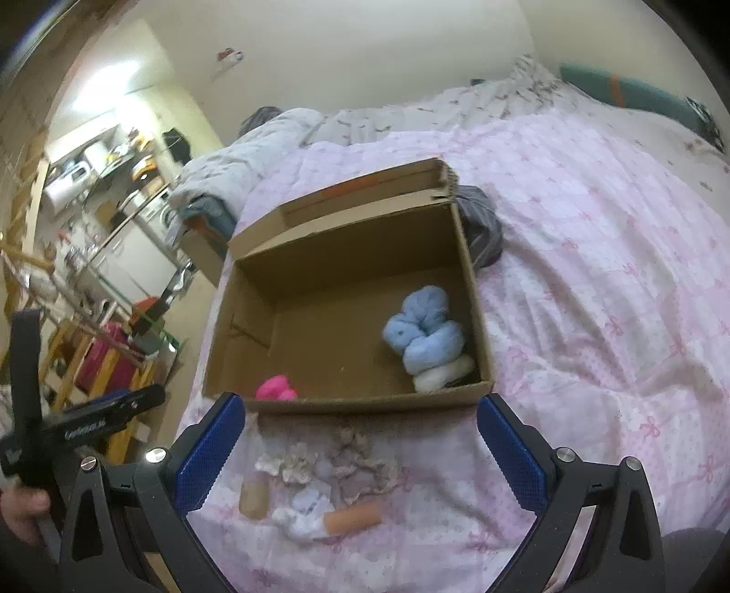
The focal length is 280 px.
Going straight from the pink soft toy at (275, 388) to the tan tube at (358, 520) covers 18 centimeters.
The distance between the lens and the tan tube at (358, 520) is 20 centimeters.
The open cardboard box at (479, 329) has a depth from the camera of 21 centimeters.
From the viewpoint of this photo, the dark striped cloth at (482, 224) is 31 centimeters away.
